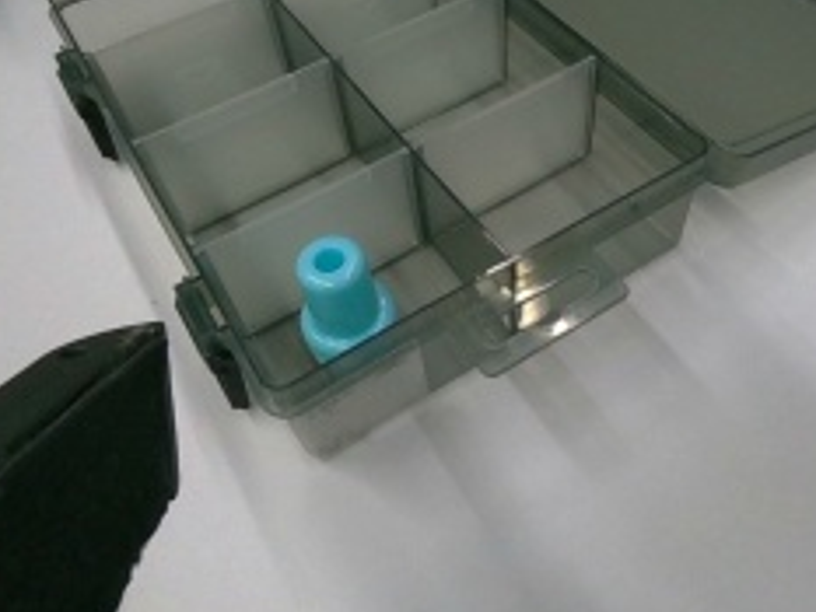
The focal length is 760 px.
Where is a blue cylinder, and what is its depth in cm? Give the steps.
Pixel: (348, 312)
Edges: (304, 311), (370, 272)
Size in the image = sqrt((370 - 304)^2 + (311 - 272)^2) = 77 px
Physical size ≈ 2.0 cm
Depth = focal length * physical size / size in the image = 760 * 2.0 / 77 = 19.7 cm
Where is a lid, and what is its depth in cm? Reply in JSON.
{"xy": [786, 50], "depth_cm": 27.7}
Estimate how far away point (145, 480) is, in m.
0.072
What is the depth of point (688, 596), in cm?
17.4
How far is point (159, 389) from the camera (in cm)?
7.5
